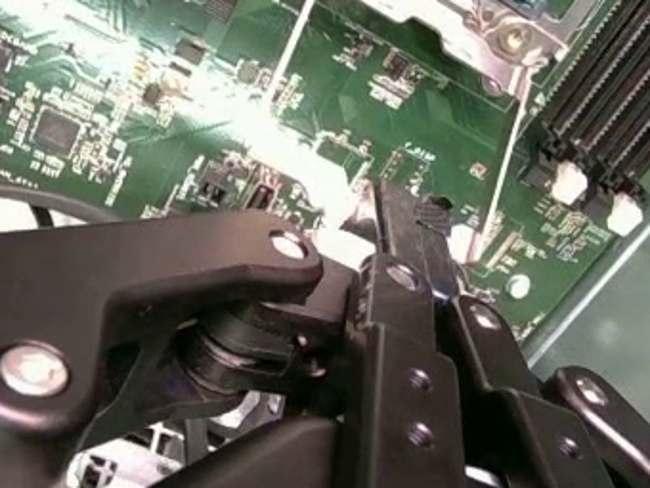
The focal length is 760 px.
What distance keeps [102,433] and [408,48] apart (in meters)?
0.144

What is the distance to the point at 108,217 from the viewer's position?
0.220 m

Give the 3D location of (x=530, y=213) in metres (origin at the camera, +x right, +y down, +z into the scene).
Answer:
(0.063, -0.009, 0.231)

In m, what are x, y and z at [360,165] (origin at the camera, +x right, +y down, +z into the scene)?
(0.010, -0.023, 0.223)

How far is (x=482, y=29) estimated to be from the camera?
198 mm

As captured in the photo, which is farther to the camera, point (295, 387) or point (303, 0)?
point (303, 0)

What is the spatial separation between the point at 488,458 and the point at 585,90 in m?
0.140

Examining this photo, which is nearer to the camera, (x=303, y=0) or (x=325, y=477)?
(x=325, y=477)

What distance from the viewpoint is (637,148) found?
21.7 centimetres

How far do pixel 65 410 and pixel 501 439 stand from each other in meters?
0.057

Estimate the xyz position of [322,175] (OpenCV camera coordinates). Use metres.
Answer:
(-0.001, -0.020, 0.224)

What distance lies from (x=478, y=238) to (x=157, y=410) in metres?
0.151

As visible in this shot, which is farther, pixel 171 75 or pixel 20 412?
pixel 171 75

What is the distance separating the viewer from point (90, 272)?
0.087 meters

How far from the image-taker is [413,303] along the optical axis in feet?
0.386

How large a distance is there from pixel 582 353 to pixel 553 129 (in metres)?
0.070

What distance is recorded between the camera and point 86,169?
0.223 m

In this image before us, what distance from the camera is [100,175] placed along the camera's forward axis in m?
0.224

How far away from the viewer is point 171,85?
0.686 ft

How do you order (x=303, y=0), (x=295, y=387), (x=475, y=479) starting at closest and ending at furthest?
1. (x=475, y=479)
2. (x=295, y=387)
3. (x=303, y=0)

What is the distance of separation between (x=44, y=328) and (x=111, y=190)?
15.7 centimetres

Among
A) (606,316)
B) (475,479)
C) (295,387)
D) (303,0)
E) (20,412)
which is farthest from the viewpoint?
(606,316)

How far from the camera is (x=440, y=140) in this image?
219 mm
